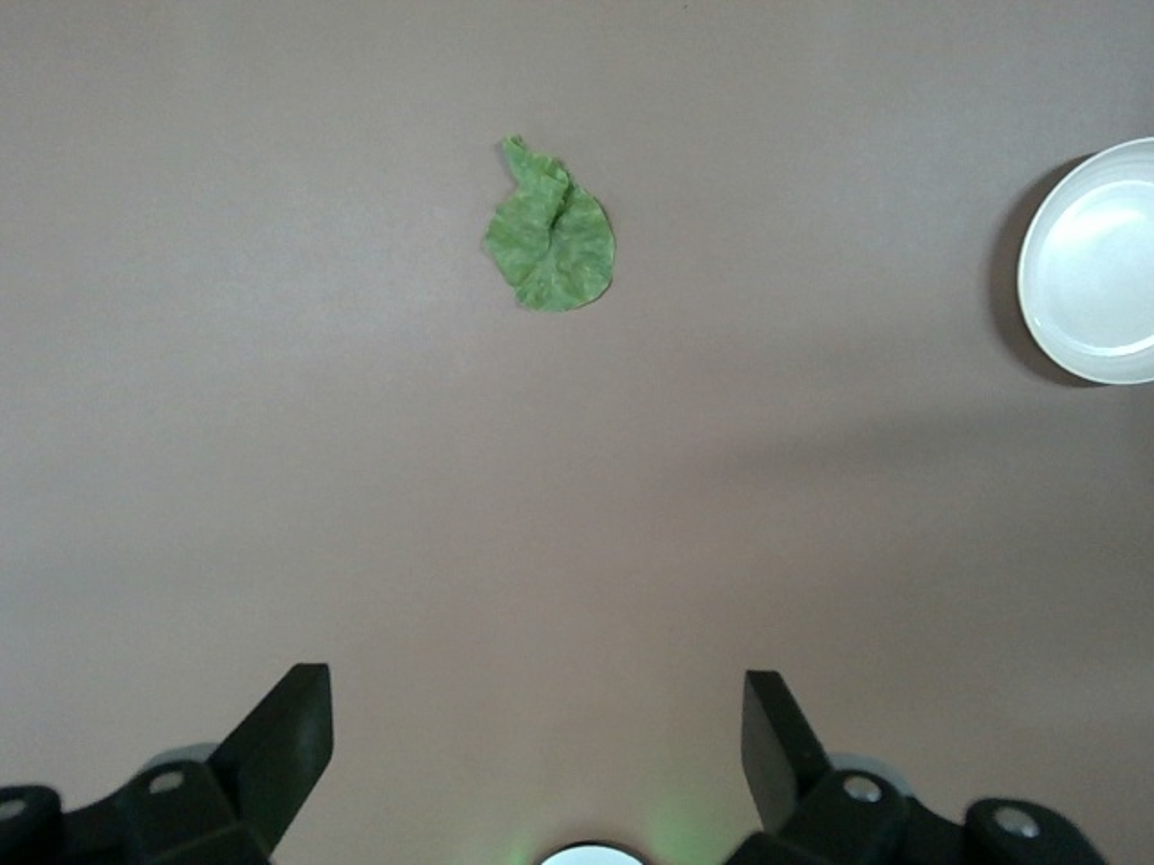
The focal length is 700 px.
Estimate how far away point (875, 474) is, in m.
0.638
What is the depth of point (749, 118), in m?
0.581
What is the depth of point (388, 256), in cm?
61.2
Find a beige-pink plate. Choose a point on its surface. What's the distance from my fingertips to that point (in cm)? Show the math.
Where the fingertips would meet: pixel (538, 704), depth ≈ 16.4 cm
Beige-pink plate: pixel (1089, 265), depth ≈ 58.9 cm
Ahead = object depth − fingertip depth = 58.9 − 16.4 = 42.5 cm
Right of the fingertips ≈ 44.2 cm
Down from the fingertips ≈ -21.1 cm
Straight-line distance = √(ahead² + right² + down²) = √(42.5² + 44.2² + (-21.1)²) = 64.8 cm
